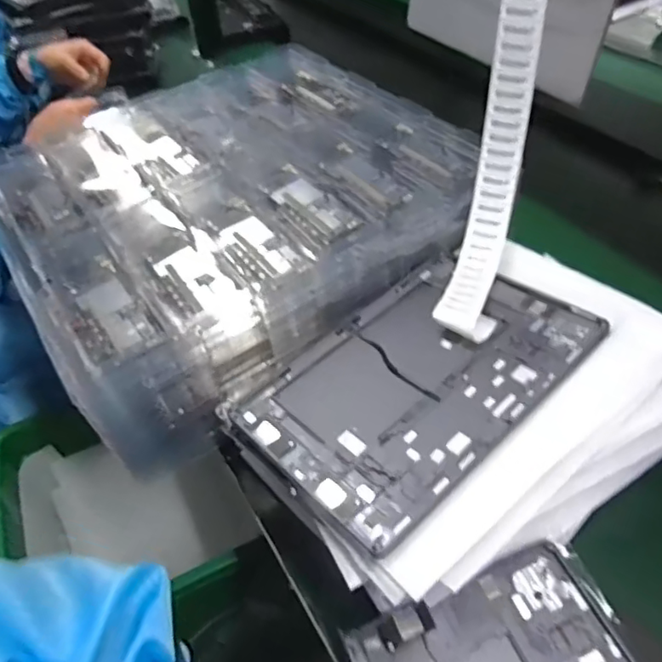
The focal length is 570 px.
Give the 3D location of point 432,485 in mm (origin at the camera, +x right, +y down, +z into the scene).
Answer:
(65, 99, 362)

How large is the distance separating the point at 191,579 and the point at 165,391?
25.6 centimetres

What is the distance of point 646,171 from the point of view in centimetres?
80.8

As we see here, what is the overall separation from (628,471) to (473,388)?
137mm

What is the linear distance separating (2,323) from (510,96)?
740 millimetres

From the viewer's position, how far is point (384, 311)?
1.613ft

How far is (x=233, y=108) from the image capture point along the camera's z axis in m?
0.678

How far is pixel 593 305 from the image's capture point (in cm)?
45.5

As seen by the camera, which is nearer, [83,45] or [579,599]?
[579,599]

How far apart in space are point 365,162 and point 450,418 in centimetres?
30.1

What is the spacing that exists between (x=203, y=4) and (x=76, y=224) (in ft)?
2.420

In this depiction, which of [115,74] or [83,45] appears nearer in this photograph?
[83,45]

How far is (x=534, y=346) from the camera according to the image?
1.416 feet

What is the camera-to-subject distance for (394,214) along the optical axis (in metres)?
0.500

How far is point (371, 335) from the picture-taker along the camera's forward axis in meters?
0.472

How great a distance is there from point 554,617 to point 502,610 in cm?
3.4

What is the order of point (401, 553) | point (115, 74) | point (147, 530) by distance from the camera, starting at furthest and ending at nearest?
point (115, 74)
point (147, 530)
point (401, 553)

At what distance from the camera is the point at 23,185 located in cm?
61.0

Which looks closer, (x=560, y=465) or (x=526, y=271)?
(x=560, y=465)

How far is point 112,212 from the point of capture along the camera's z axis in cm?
54.0

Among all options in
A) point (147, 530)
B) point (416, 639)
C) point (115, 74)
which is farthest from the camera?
point (115, 74)

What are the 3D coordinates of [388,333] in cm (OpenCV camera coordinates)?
(4.8, 0.2, 47.2)

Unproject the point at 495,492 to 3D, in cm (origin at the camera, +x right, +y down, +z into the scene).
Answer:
(10.3, 10.1, 35.4)
